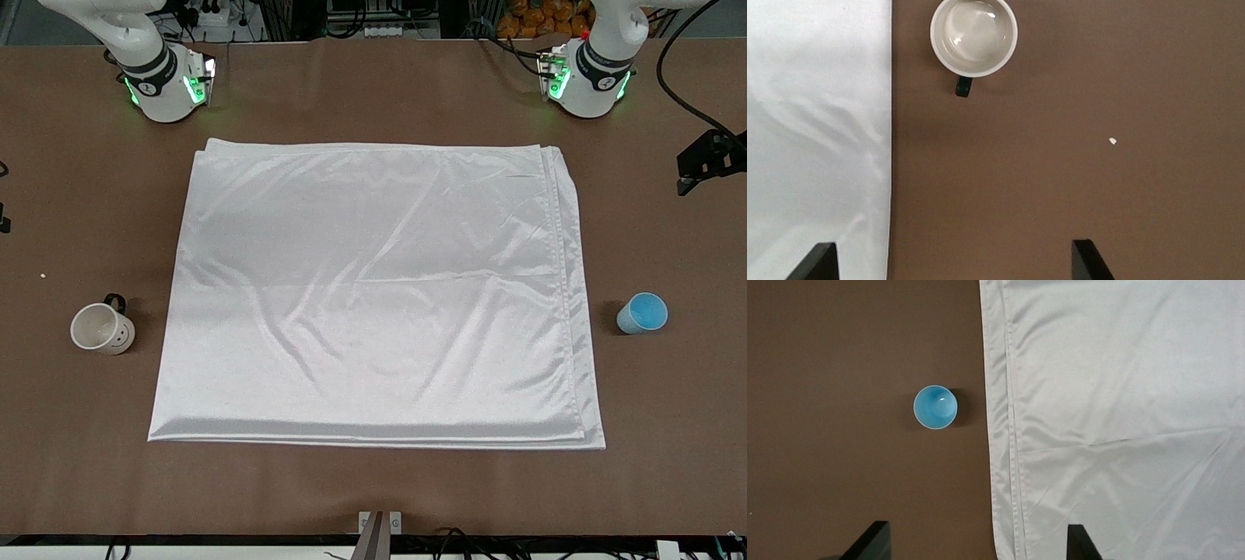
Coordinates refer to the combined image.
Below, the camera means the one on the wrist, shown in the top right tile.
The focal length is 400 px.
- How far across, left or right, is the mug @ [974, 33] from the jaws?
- Right: 5 millimetres
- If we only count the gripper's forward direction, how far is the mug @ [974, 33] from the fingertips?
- 365 millimetres
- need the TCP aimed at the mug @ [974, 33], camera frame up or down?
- Up
